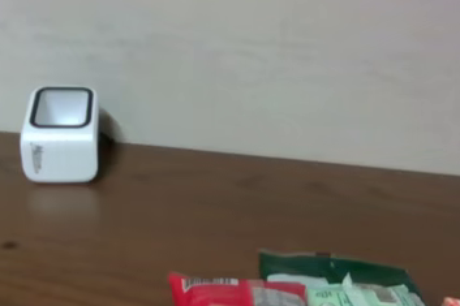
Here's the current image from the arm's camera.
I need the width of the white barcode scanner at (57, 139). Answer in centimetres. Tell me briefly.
The white barcode scanner at (57, 139) has a width of 8.7cm.
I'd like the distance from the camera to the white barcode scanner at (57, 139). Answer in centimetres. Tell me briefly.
The camera sees the white barcode scanner at (57, 139) at a depth of 48.1cm.
